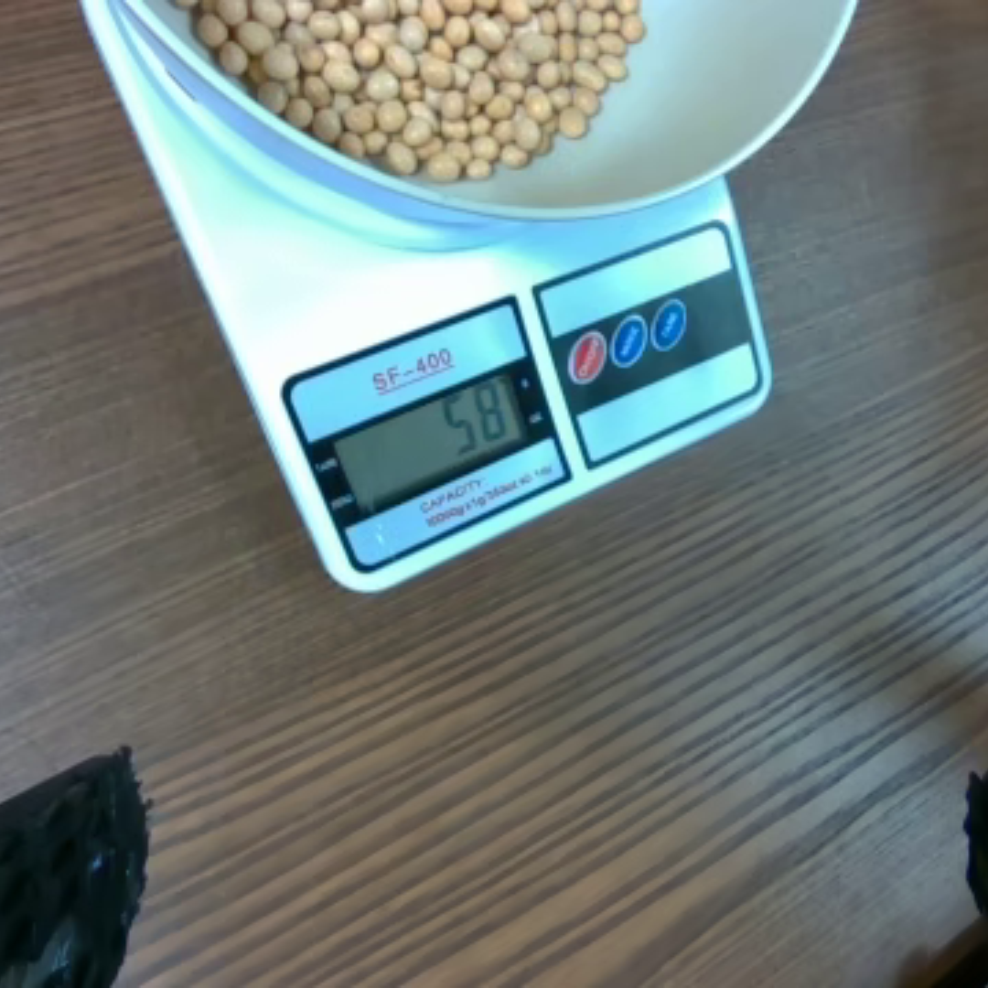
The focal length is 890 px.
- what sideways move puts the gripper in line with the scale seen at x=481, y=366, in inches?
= left by 1.0
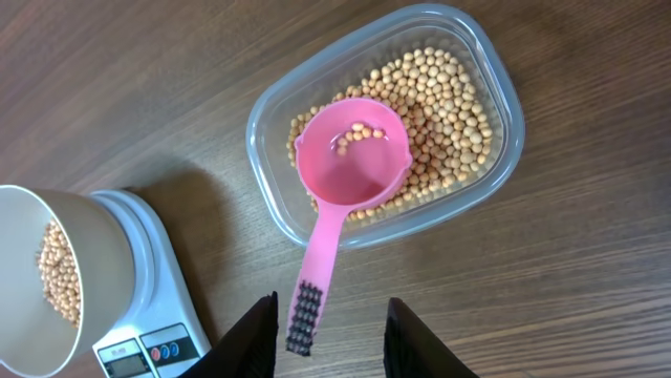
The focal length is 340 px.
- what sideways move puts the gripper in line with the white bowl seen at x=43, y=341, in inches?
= left by 11.0
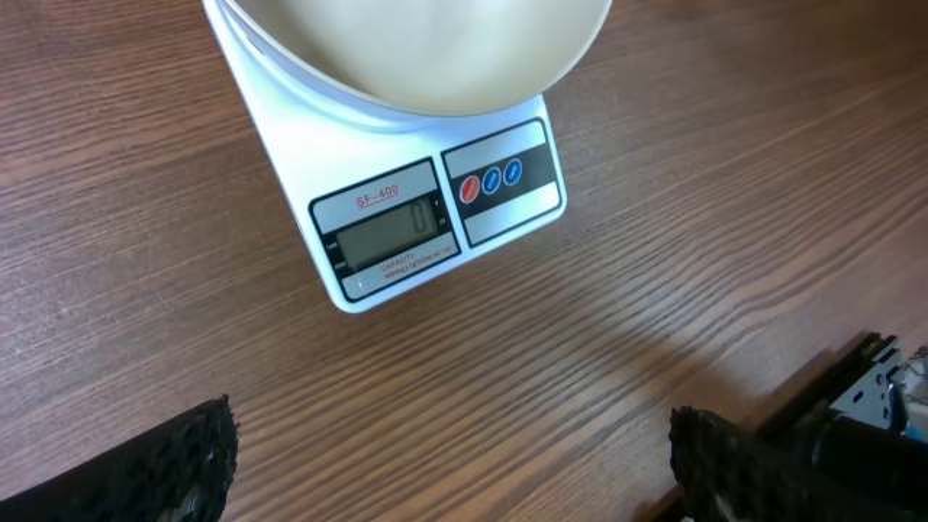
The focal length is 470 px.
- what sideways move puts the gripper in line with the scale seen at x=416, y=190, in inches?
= left by 1.0
